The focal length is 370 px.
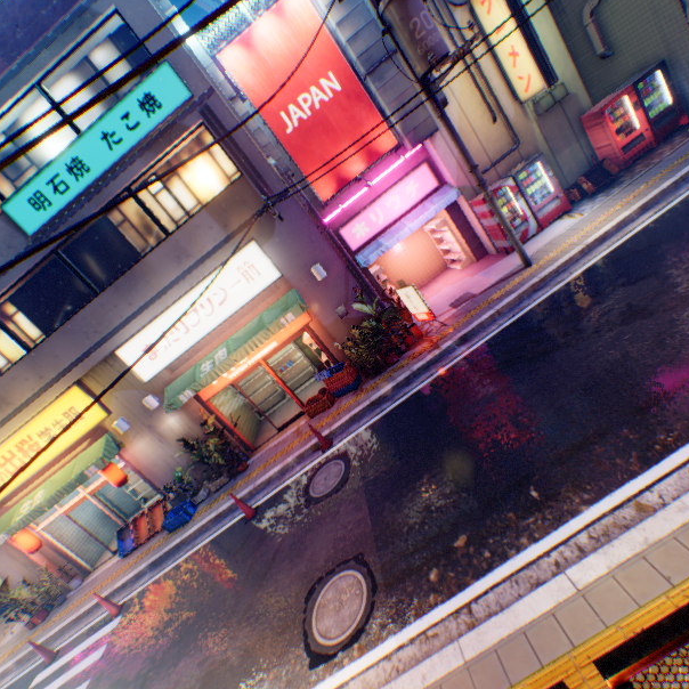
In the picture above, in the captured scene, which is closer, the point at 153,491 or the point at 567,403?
the point at 567,403

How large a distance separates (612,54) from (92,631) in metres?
23.7

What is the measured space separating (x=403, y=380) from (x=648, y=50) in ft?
41.6

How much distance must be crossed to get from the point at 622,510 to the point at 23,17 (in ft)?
49.6

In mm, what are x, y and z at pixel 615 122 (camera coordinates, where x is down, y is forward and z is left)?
(-6940, 11331, -8467)

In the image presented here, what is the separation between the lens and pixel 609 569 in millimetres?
3655

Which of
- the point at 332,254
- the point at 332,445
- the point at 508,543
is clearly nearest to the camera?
the point at 508,543

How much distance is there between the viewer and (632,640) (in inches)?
58.1

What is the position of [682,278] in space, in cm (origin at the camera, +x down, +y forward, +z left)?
(-118, 650, -605)

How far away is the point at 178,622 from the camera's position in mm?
7928

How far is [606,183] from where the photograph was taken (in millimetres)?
11679

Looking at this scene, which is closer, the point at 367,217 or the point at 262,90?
the point at 262,90

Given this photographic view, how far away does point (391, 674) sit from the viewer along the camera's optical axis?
14.3 ft

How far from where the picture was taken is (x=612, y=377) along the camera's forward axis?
19.0ft

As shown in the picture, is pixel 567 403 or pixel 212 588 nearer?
pixel 567 403

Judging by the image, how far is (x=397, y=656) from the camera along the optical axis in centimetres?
449

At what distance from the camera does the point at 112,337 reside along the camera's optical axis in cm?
1079

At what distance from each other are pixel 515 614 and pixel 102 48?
14.4 meters

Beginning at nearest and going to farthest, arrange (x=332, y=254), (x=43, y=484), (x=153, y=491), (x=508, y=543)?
(x=508, y=543)
(x=332, y=254)
(x=43, y=484)
(x=153, y=491)

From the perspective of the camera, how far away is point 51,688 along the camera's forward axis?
9.07m

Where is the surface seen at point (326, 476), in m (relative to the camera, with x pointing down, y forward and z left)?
(3.16, 8.80, 0.42)

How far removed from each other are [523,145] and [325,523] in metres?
12.9

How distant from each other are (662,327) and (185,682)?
33.0ft
